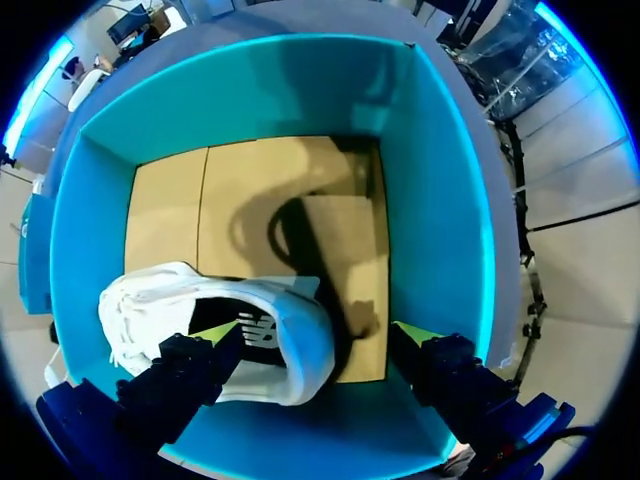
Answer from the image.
please estimate depth for the spot at pixel (x=415, y=142)
Give it in millimeters. Number only.
Answer:
138
How far from the spot at pixel (x=388, y=107) is the spot at pixel (x=413, y=256), in millimeters? Number only.
Answer:
147
What is the distance between the camera and the spot at pixel (x=413, y=256), in millimeters? Number only.
Answer:
159
By what amount is the spot at pixel (x=232, y=235) deeper than the spot at pixel (x=388, y=107), in millimeters? Number only.
Answer:
46
